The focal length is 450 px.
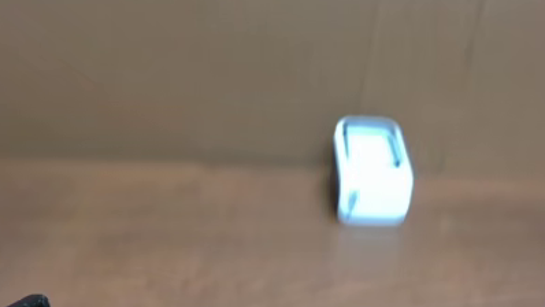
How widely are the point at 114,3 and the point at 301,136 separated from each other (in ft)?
1.04

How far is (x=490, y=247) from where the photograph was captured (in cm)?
53.8

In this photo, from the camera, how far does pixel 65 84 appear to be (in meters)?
0.64

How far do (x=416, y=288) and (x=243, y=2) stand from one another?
1.340 feet

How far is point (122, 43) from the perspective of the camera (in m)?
0.61

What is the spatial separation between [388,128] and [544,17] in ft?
0.84

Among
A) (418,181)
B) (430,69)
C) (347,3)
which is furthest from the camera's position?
(418,181)

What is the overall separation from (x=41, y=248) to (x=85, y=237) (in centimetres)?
4.6

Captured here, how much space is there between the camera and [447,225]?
57.5 cm

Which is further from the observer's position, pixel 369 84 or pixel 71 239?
pixel 369 84

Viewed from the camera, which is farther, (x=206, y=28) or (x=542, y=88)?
(x=542, y=88)

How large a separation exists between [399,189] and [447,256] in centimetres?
9.5

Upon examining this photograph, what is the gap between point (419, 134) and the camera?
67.5cm

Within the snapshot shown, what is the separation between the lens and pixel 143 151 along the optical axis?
683 millimetres

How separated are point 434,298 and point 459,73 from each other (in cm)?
33.3

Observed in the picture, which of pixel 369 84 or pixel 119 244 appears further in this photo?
pixel 369 84

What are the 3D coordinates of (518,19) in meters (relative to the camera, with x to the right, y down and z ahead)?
(0.333, -0.181, 0.602)

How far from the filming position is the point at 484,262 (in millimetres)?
510

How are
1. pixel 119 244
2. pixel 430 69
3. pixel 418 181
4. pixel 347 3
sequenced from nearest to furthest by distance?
1. pixel 119 244
2. pixel 347 3
3. pixel 430 69
4. pixel 418 181

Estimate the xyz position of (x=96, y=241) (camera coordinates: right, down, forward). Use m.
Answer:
(-0.201, 0.101, 0.505)

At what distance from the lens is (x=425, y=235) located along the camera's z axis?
55.4 centimetres

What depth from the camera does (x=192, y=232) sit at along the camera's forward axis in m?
0.53

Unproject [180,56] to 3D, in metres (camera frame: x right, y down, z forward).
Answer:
(-0.128, -0.133, 0.619)
